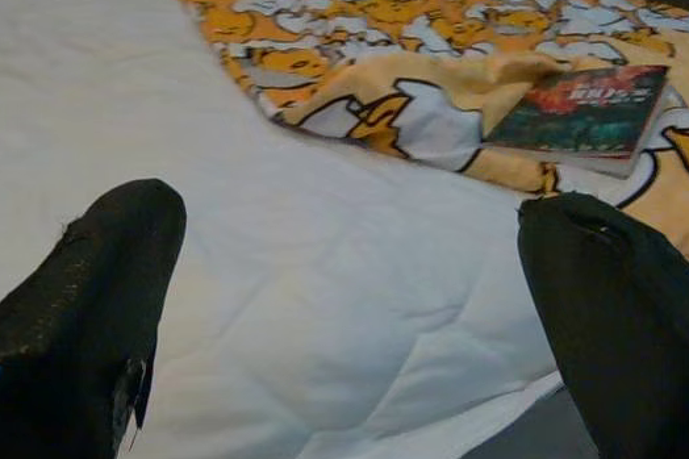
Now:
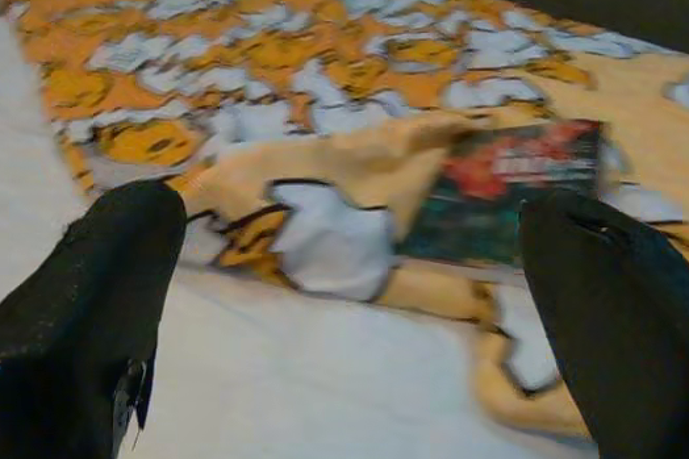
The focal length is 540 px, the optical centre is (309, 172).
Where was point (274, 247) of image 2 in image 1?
[394, 123]
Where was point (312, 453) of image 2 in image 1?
[415, 245]
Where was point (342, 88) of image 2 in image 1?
[446, 39]
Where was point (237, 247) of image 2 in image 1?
[365, 123]
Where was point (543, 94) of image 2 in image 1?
[624, 55]
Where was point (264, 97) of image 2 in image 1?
[380, 41]
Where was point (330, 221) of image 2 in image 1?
[439, 109]
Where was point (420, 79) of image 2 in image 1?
[514, 38]
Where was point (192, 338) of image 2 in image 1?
[331, 178]
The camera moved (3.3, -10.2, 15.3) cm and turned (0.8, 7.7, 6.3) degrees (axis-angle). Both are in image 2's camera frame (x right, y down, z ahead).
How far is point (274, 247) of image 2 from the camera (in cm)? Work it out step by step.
Match in image 1: (394, 123)
Lens distortion: small
Without the rotation = (394, 123) rotated by (-0.8, -7.7, -6.3) degrees = (315, 126)
Shift in y = 126 − 247 = -121 px
Pixels from centre = 126 − 172 = -46 px
Depth = (focal length × move down − pixels from centre × move ahead) ÷ shift = (540 × (-10.2) − (-46) × 15.3) ÷ (-121) = (-5508 − (-703.8)) ÷ (-121) = -4804.2 ÷ (-121) = 39.7 cm
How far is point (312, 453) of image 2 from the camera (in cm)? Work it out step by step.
Match in image 1: (415, 245)
Lens distortion: small
Without the rotation = (415, 245) rotated by (-0.8, -7.7, -6.3) degrees = (349, 243)
Shift in y = 243 − 453 = -210 px
Pixels from centre = 243 − 172 = 71 px
Depth = (focal length × move down − pixels from centre × move ahead) ÷ shift = (540 × (-10.2) − 71 × 15.3) ÷ (-210) = (-5508 − 1086.3) ÷ (-210) = -6594.3 ÷ (-210) = 31.4 cm
